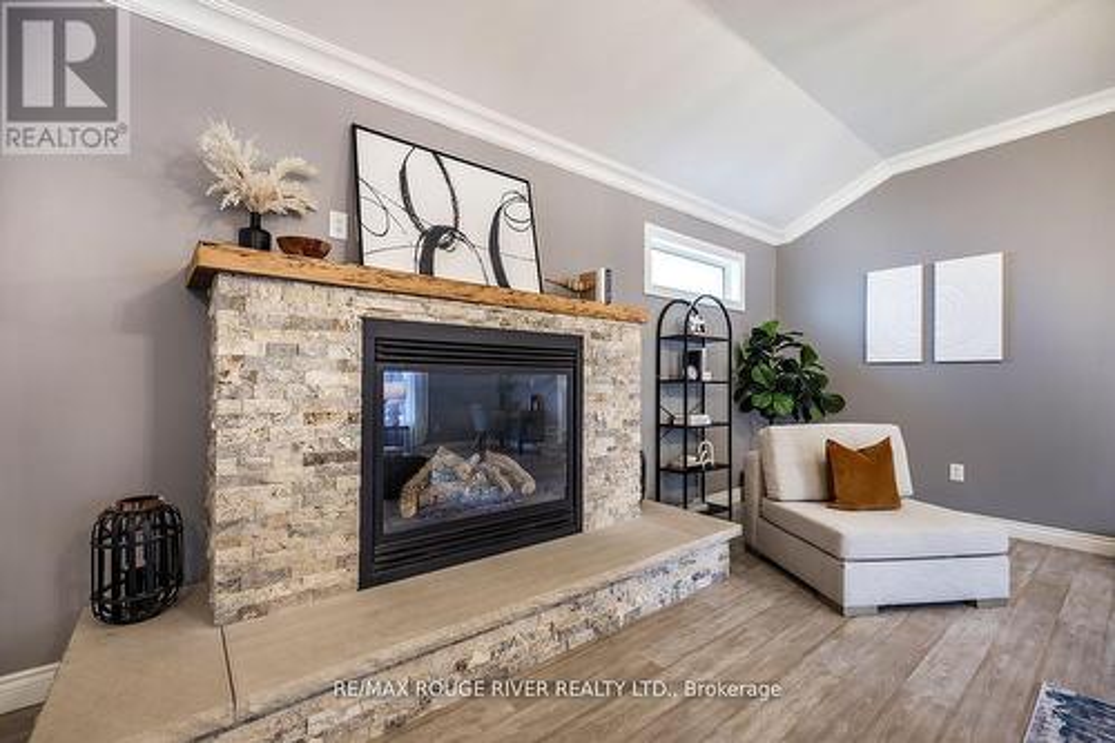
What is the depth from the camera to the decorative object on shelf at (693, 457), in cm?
380.4
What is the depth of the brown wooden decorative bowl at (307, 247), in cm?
188.9
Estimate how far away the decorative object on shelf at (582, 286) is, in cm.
298.4
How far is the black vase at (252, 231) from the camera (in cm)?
192.6
